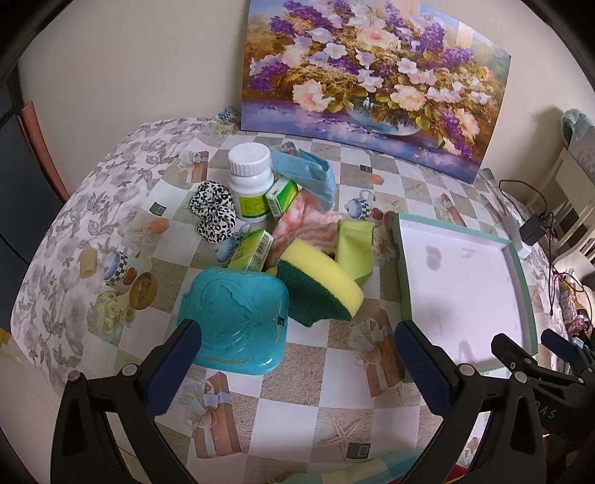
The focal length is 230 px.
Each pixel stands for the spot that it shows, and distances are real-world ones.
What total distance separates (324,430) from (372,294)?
0.174 meters

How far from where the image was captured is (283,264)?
182 millimetres

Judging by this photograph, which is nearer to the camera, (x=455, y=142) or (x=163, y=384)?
(x=163, y=384)

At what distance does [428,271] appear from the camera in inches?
11.13

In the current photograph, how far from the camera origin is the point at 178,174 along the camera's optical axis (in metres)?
0.365

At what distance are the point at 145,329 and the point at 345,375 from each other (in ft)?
0.843

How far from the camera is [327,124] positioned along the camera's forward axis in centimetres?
43.4

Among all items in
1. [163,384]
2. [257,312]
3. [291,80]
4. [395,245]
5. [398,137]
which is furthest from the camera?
[398,137]

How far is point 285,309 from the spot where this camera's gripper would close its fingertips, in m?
0.052

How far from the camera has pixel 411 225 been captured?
12.63 inches

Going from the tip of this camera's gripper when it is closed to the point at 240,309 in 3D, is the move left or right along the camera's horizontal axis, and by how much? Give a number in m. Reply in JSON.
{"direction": "left", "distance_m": 0.044}

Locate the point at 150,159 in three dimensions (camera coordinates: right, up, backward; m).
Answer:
(-0.365, 0.239, -0.447)

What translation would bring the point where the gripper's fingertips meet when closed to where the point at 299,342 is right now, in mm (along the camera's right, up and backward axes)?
(3, -63, -115)

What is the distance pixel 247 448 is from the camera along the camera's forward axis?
17.7 centimetres

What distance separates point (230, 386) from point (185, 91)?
68.8 centimetres

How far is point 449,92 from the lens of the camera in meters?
0.309

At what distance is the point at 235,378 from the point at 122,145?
76.8cm

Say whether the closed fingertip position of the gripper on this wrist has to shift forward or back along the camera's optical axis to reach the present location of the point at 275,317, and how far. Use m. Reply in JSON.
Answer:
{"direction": "forward", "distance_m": 0.044}

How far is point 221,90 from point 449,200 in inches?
23.36

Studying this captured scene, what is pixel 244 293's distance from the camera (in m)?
0.182

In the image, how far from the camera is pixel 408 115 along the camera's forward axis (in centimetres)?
37.7

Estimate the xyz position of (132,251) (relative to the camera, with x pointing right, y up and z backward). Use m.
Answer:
(-0.273, 0.008, -0.310)

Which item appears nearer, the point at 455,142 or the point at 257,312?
the point at 257,312

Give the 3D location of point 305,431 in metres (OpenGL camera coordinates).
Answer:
(0.009, -0.187, -0.190)

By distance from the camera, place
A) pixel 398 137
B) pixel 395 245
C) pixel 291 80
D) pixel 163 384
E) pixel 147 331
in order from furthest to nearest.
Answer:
pixel 398 137, pixel 291 80, pixel 395 245, pixel 147 331, pixel 163 384

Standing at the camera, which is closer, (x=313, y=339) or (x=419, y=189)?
(x=313, y=339)

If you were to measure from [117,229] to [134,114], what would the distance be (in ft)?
1.611
